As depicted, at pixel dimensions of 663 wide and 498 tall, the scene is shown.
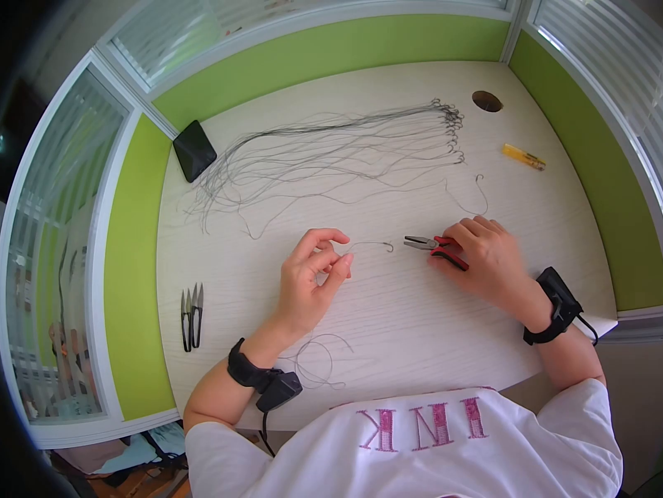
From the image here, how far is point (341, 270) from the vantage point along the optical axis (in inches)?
10.66

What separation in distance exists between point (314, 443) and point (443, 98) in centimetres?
53.6

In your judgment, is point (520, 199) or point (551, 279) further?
point (520, 199)

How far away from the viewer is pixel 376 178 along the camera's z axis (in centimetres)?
35.2

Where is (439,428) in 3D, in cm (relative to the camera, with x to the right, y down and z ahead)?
(9.9, 17.9, 18.8)

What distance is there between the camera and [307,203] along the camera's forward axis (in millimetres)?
365

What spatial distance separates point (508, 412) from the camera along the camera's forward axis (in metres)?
0.18

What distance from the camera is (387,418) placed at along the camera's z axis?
21.7cm

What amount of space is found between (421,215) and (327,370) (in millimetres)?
241

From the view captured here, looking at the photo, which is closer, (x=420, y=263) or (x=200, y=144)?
(x=420, y=263)

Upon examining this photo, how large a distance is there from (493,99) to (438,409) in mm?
509

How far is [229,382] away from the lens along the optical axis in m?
0.27

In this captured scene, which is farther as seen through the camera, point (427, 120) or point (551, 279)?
point (427, 120)

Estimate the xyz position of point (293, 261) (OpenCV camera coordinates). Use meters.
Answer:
(-0.041, 0.014, 0.274)

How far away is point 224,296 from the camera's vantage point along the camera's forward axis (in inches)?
14.10

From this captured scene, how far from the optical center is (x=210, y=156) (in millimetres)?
434

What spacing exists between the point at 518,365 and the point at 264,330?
13.09 inches

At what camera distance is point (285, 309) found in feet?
0.90

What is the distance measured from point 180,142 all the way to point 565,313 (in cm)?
74.8

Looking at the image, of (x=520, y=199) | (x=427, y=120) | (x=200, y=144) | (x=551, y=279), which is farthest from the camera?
(x=200, y=144)

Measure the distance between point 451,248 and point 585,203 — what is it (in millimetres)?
295

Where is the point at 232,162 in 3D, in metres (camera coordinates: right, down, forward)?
(-0.183, -0.153, 0.419)

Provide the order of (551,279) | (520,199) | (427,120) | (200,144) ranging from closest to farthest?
(551,279) < (520,199) < (427,120) < (200,144)
